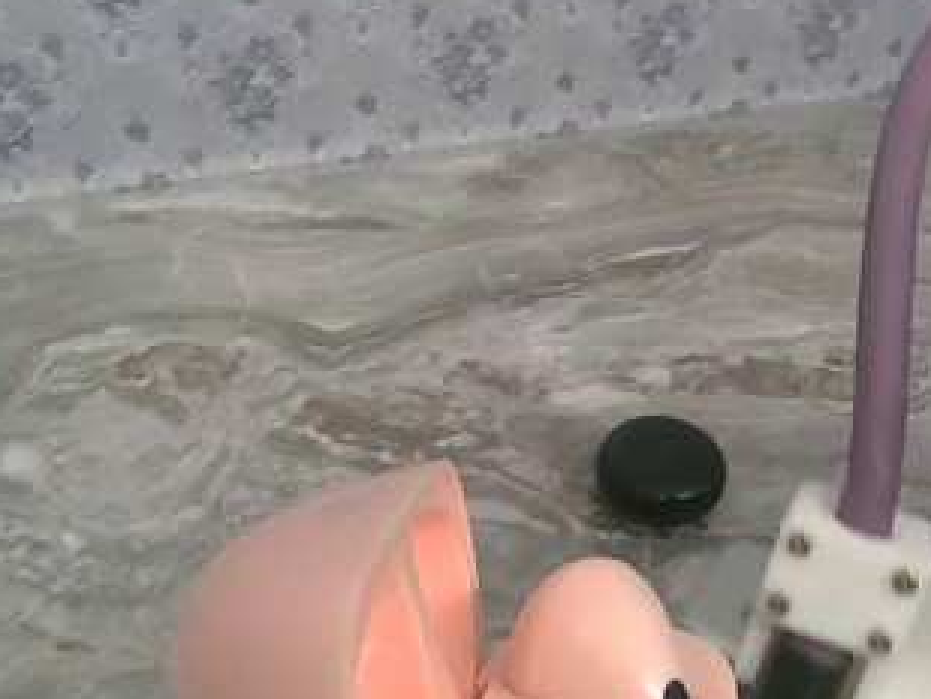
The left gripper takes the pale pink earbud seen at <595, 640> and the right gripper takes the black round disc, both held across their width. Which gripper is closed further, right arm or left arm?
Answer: Left arm.
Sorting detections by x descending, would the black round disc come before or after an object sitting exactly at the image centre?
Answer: Before.
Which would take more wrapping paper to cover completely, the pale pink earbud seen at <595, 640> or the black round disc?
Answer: The black round disc.
